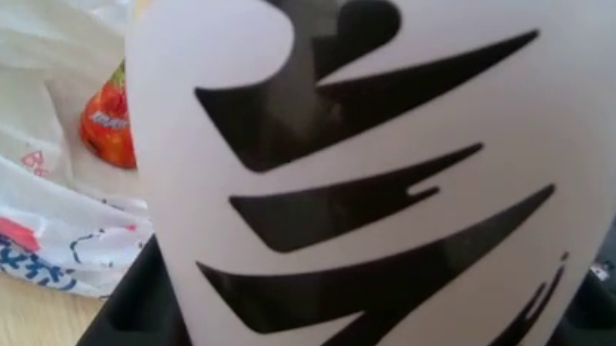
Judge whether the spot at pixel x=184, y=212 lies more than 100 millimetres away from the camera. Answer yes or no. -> No
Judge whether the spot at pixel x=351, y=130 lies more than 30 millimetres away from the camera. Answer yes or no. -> Yes
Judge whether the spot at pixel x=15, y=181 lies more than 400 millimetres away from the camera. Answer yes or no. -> No
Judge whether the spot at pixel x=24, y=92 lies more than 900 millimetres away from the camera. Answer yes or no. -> No
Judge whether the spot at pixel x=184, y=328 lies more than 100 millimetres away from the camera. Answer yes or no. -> No
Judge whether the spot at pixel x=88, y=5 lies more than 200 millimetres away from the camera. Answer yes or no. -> Yes
